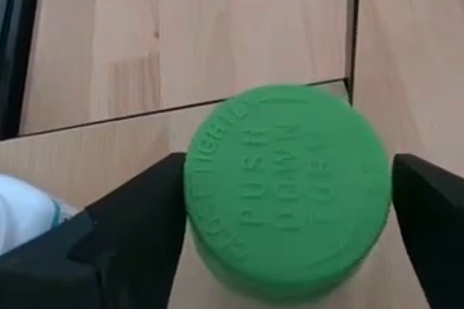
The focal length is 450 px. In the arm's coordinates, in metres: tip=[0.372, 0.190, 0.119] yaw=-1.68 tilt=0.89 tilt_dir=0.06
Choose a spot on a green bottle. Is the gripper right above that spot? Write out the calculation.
Green bottle: at (286, 192)
Going straight down, the gripper lands at: (295, 179)
Offset right in the image ≈ 0.001 m
Offset up in the image ≈ -0.009 m
Image right, in the arm's axes = (cos(yaw), sin(yaw)) = (cos(-1.68), sin(-1.68)) = (-0.109, -0.994)
Image up, in the arm's axes = (-sin(yaw), cos(yaw)) = (0.994, -0.109)
Move = offset right · image right + offset up · image up = 0.001 · (-0.109, -0.994) + (-0.009) · (0.994, -0.109) = (-0.009, 0.000) m
Goal = tip + move = (0.372, 0.190) + (-0.009, 0.000) = (0.363, 0.190) m
Length of the move = √((-0.009)² + 0.000²) = 0.009 m
Lined up (within 0.02 m)? 0.009 < 0.02, so yes
